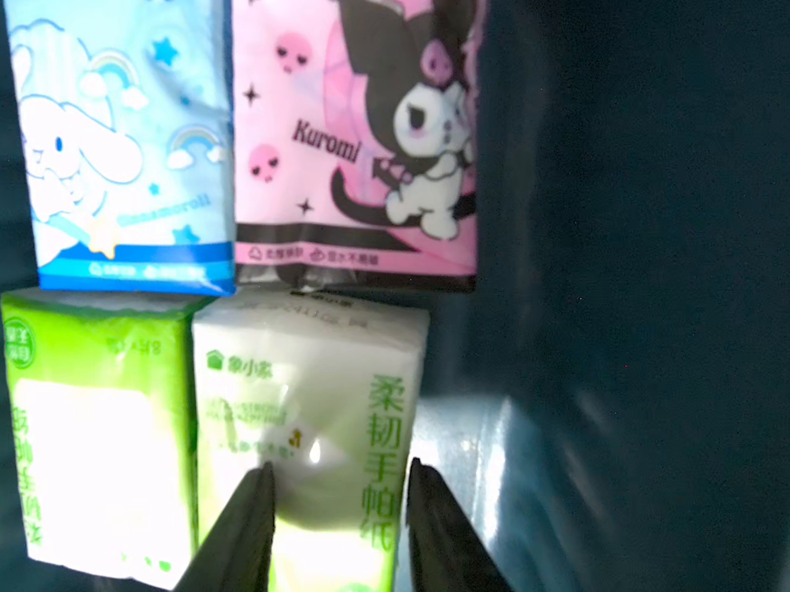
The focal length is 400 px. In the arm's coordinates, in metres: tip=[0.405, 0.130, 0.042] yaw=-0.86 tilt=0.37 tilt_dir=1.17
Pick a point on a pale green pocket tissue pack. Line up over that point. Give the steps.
Pale green pocket tissue pack: at (97, 350)
Going straight down, the gripper lands at: (338, 481)
Gap right in the picture ≈ -0.057 m
Gap up in the picture ≈ 0.028 m
Picture right, in the arm's axes = (cos(yaw), sin(yaw)) = (cos(-0.86), sin(-0.86)) = (0.652, -0.758)
Picture up, in the arm's axes = (-sin(yaw), cos(yaw)) = (0.758, 0.652)
Move = gap right * picture right + gap up * picture up = -0.057 * (0.652, -0.758) + 0.028 * (0.758, 0.652) = (-0.016, 0.061) m
New position = tip + move = (0.405, 0.130) + (-0.016, 0.061) = (0.389, 0.191) m
Distance to move = sqrt((-0.016)^2 + 0.061^2) = 0.063 m
Lined up to begin with (within 0.02 m)? 0.063 >= 0.02, so no
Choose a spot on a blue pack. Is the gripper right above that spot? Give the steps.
Blue pack: at (116, 5)
Going straight down, the gripper lands at: (338, 481)
Gap right in the picture ≈ -0.046 m
Gap up in the picture ≈ 0.099 m
Picture right, in the arm's axes = (cos(yaw), sin(yaw)) = (cos(-0.86), sin(-0.86)) = (0.652, -0.758)
Picture up, in the arm's axes = (-sin(yaw), cos(yaw)) = (0.758, 0.652)
Move = gap right * picture right + gap up * picture up = -0.046 * (0.652, -0.758) + 0.099 * (0.758, 0.652) = (0.045, 0.099) m
New position = tip + move = (0.405, 0.130) + (0.045, 0.099) = (0.450, 0.229) m
Distance to move = sqrt(0.045^2 + 0.099^2) = 0.109 m
Lined up (within 0.02 m)? 0.109 >= 0.02, so no
